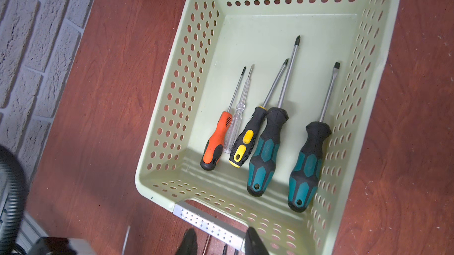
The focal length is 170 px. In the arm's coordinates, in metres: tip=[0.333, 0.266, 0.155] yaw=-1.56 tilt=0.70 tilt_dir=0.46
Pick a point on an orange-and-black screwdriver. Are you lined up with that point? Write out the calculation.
Orange-and-black screwdriver: pixel (214, 147)
Where the gripper would land if lowered straight down: (261, 201)
Offset right in the image ≈ -0.060 m
Offset up in the image ≈ 0.069 m
Image right, in the arm's axes = (cos(yaw), sin(yaw)) = (cos(-1.56), sin(-1.56)) = (0.011, -1.000)
Image up, in the arm's axes = (-sin(yaw), cos(yaw)) = (1.000, 0.011)
Move = offset right × image right + offset up × image up = -0.060 × (0.011, -1.000) + 0.069 × (1.000, 0.011) = (0.068, 0.061) m
Target = tip + move = (0.333, 0.266) + (0.068, 0.061) = (0.401, 0.327) m
Length of the move = √(0.068² + 0.061²) = 0.091 m
Lined up (within 0.02 m)? 0.091 ≥ 0.02, so no
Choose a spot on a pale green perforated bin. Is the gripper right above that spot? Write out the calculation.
Pale green perforated bin: pixel (234, 33)
Where the gripper would land if lowered straight down: (261, 201)
Offset right in the image ≈ -0.036 m
Offset up in the image ≈ 0.244 m
Image right, in the arm's axes = (cos(yaw), sin(yaw)) = (cos(-1.56), sin(-1.56)) = (0.011, -1.000)
Image up, in the arm's axes = (-sin(yaw), cos(yaw)) = (1.000, 0.011)
Move = offset right × image right + offset up × image up = -0.036 × (0.011, -1.000) + 0.244 × (1.000, 0.011) = (0.244, 0.039) m
Target = tip + move = (0.333, 0.266) + (0.244, 0.039) = (0.577, 0.305) m
Length of the move = √(0.244² + 0.039²) = 0.247 m
Lined up (within 0.02 m)? 0.247 ≥ 0.02, so no
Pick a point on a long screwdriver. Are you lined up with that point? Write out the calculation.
Long screwdriver: pixel (262, 165)
Where the gripper would land if lowered straight down: (261, 201)
Offset right in the image ≈ 0.006 m
Offset up in the image ≈ 0.043 m
Image right, in the arm's axes = (cos(yaw), sin(yaw)) = (cos(-1.56), sin(-1.56)) = (0.011, -1.000)
Image up, in the arm's axes = (-sin(yaw), cos(yaw)) = (1.000, 0.011)
Move = offset right × image right + offset up × image up = 0.006 × (0.011, -1.000) + 0.043 × (1.000, 0.011) = (0.043, -0.006) m
Target = tip + move = (0.333, 0.266) + (0.043, -0.006) = (0.376, 0.260) m
Length of the move = √(0.043² + (-0.006)²) = 0.043 m
Lined up (within 0.02 m)? 0.043 ≥ 0.02, so no
